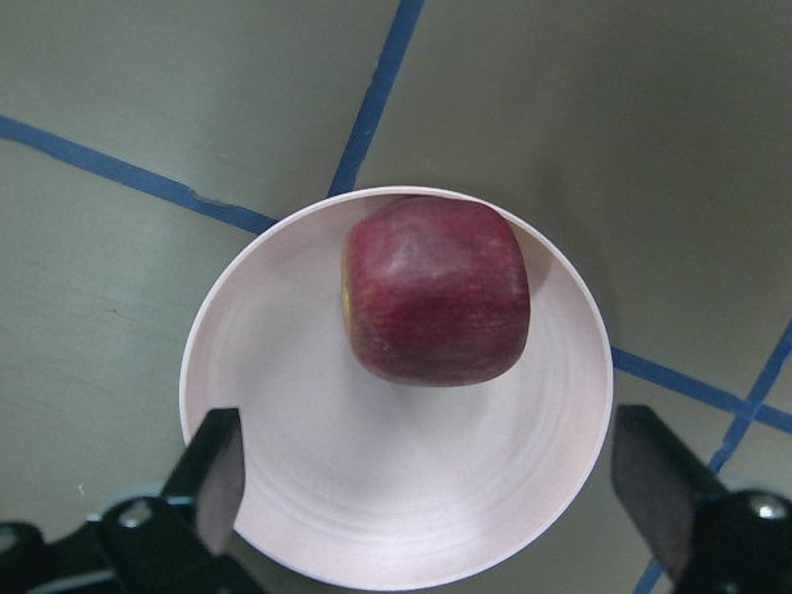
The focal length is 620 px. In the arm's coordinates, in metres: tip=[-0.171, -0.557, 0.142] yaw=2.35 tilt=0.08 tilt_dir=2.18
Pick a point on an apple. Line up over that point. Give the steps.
Apple: pixel (436, 293)
Spot straight below the gripper: (403, 343)
Error right in the picture ≈ 0.012 m
Error up in the picture ≈ 0.019 m
Picture right, in the arm's axes = (cos(yaw), sin(yaw)) = (cos(2.35), sin(2.35)) = (-0.703, 0.711)
Picture up, in the arm's axes = (-sin(yaw), cos(yaw)) = (-0.711, -0.703)
Move = error right · picture right + error up · picture up = 0.012 · (-0.703, 0.711) + 0.019 · (-0.711, -0.703) = (-0.022, -0.005) m
Goal = tip + move = (-0.171, -0.557) + (-0.022, -0.005) = (-0.193, -0.562) m
Distance to move = √((-0.022)² + (-0.005)²) = 0.023 m
Already lined up (within 0.02 m)? 0.023 ≥ 0.02, so no
